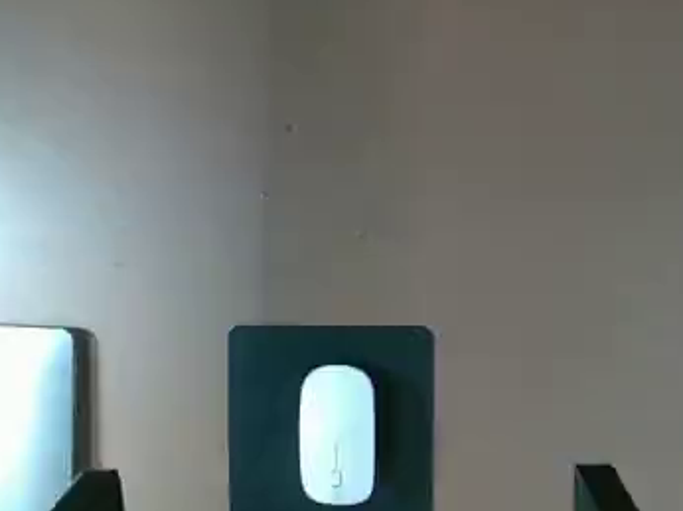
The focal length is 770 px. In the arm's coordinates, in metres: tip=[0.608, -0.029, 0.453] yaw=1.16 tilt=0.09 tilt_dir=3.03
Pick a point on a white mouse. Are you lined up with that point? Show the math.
White mouse: at (336, 407)
Where the gripper would land: (404, 253)
Gap right in the picture ≈ -0.052 m
Gap up in the picture ≈ -0.112 m
Picture right, in the arm's axes = (cos(yaw), sin(yaw)) = (cos(1.16), sin(1.16)) = (0.399, 0.917)
Picture up, in the arm's axes = (-sin(yaw), cos(yaw)) = (-0.917, 0.399)
Move = gap right × picture right + gap up × picture up = -0.052 × (0.399, 0.917) + (-0.112) × (-0.917, 0.399) = (0.082, -0.092) m
Target = tip + move = (0.608, -0.029) + (0.082, -0.092) = (0.690, -0.121) m
Length of the move = √(0.082² + (-0.092)²) = 0.123 m
Lined up (within 0.02 m)? 0.123 ≥ 0.02, so no
